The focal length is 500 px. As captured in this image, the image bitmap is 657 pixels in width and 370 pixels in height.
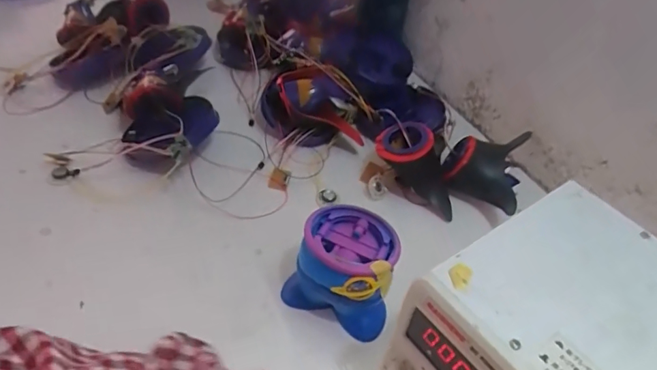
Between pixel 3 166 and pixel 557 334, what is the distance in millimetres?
555

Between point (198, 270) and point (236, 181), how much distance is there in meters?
0.129

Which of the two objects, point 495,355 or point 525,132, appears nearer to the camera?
point 495,355

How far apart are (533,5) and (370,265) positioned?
37.8 centimetres

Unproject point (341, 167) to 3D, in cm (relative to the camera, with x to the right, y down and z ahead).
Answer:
(1.5, -2.0, 57.2)

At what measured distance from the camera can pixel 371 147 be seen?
0.604 metres

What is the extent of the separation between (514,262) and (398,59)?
15.51 inches

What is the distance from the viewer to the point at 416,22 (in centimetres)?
71.5

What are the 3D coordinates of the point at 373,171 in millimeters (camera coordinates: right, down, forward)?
(51, -15, 562)

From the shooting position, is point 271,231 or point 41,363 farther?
point 271,231

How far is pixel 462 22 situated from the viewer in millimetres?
653

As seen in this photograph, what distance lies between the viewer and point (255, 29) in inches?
26.04

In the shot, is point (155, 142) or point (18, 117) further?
point (18, 117)

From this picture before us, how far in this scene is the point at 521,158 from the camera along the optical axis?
60.2cm

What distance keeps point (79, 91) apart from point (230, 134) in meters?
0.200

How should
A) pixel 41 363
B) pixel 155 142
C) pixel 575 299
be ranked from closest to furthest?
pixel 41 363
pixel 575 299
pixel 155 142

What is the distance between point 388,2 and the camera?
67.7cm

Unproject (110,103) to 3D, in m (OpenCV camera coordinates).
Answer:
(-0.264, -0.098, 0.599)

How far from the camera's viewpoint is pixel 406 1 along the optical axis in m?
0.700

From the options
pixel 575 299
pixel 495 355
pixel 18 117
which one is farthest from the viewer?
pixel 18 117

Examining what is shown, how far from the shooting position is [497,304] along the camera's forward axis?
288mm

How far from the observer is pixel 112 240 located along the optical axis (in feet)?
1.846

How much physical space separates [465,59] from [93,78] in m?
0.490
